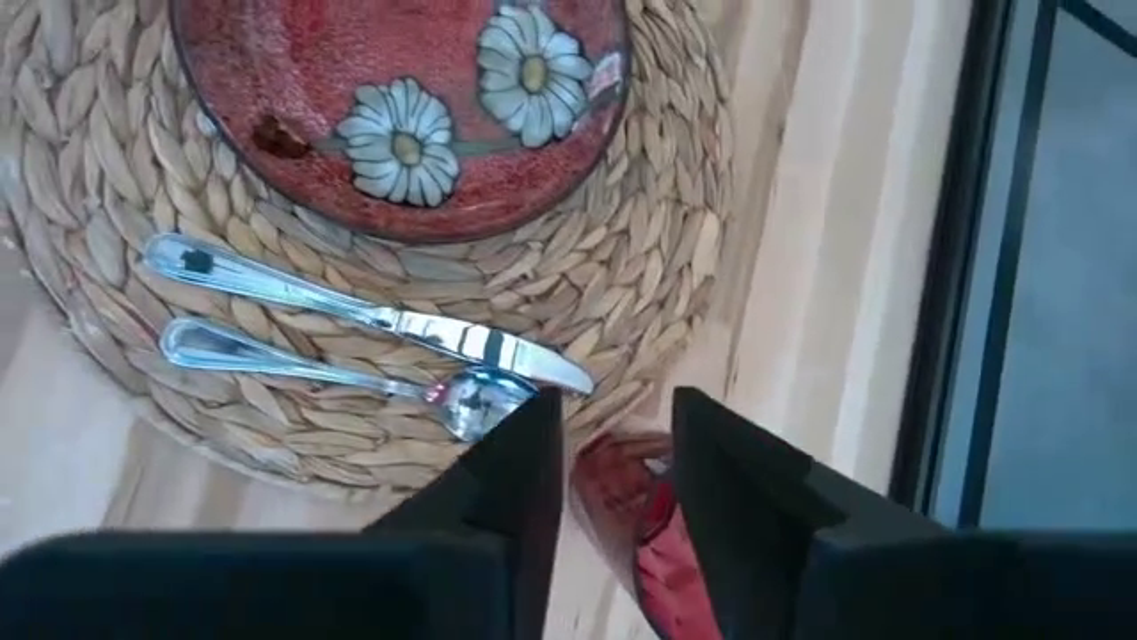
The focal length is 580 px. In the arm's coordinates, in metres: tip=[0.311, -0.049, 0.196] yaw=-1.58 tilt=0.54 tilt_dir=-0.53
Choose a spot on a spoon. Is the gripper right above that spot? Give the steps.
Spoon: at (477, 404)
Spot straight below the gripper: (487, 394)
Error right in the image ≈ -0.005 m
Error up in the image ≈ -0.005 m
Image right, in the arm's axes = (cos(yaw), sin(yaw)) = (cos(-1.58), sin(-1.58)) = (-0.009, -1.000)
Image up, in the arm's axes = (-sin(yaw), cos(yaw)) = (1.000, -0.009)
Move = error right × image right + error up × image up = -0.005 × (-0.009, -1.000) + (-0.005) × (1.000, -0.009) = (-0.005, 0.005) m
New position = tip + move = (0.311, -0.049) + (-0.005, 0.005) = (0.306, -0.044) m
Length of the move = √((-0.005)² + 0.005²) = 0.007 m
Lined up (within 0.02 m)? 0.007 < 0.02, so yes
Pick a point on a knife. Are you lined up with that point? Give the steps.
Knife: at (375, 317)
Spot straight below the gripper: (487, 394)
Error right in the image ≈ -0.051 m
Error up in the image ≈ 0.037 m
Image right, in the arm's axes = (cos(yaw), sin(yaw)) = (cos(-1.58), sin(-1.58)) = (-0.009, -1.000)
Image up, in the arm's axes = (-sin(yaw), cos(yaw)) = (1.000, -0.009)
Move = error right × image right + error up × image up = -0.051 × (-0.009, -1.000) + 0.037 × (1.000, -0.009) = (0.037, 0.051) m
New position = tip + move = (0.311, -0.049) + (0.037, 0.051) = (0.348, 0.002) m
Length of the move = √(0.037² + 0.051²) = 0.063 m
Lined up (within 0.02 m)? 0.063 ≥ 0.02, so no
